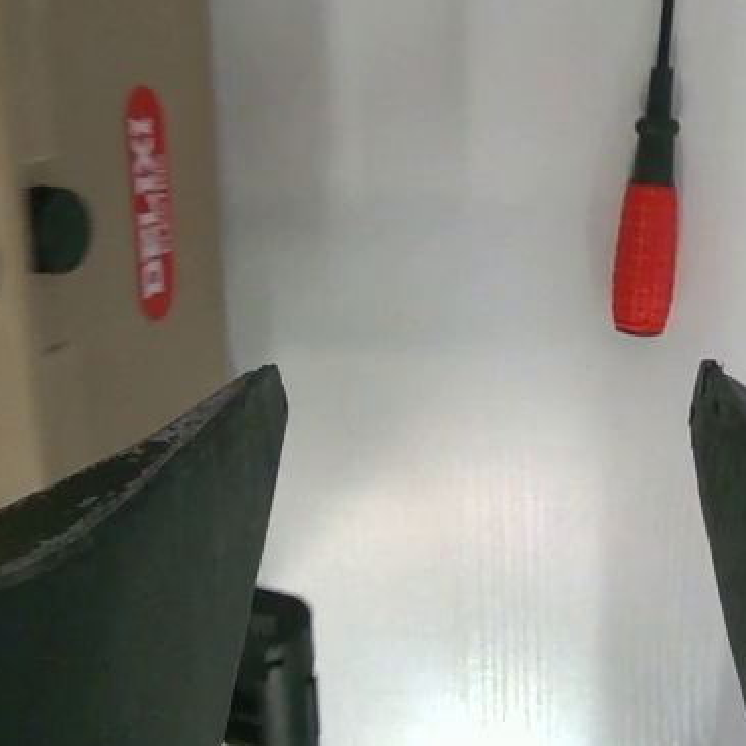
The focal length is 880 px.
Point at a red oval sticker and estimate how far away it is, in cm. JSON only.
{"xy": [144, 120], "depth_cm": 28.7}
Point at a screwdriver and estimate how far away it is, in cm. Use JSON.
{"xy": [647, 252], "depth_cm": 32.0}
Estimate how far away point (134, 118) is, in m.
0.28
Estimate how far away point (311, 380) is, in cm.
37.4
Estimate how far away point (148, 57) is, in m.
0.29
